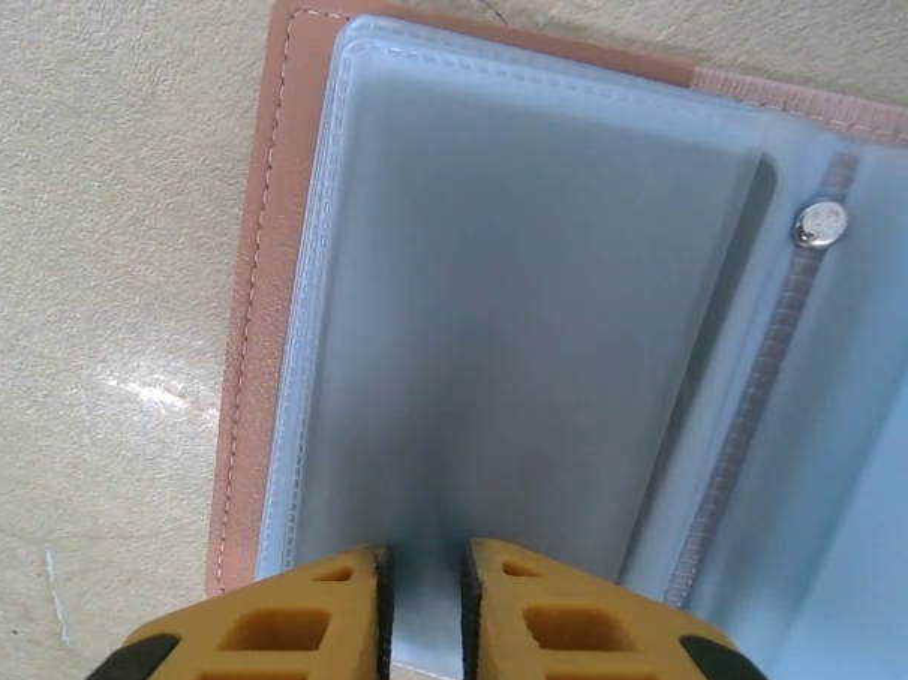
**Question:** If the robot's rightward approach in the camera view was meant to end in line with the metal snap, which error did it make, overshot or stopped short?
**Answer:** stopped short

**Question:** Suppose the image were accidentally flipped left-to-right. On which side of centre would the metal snap then be, left or right?
**Answer:** left

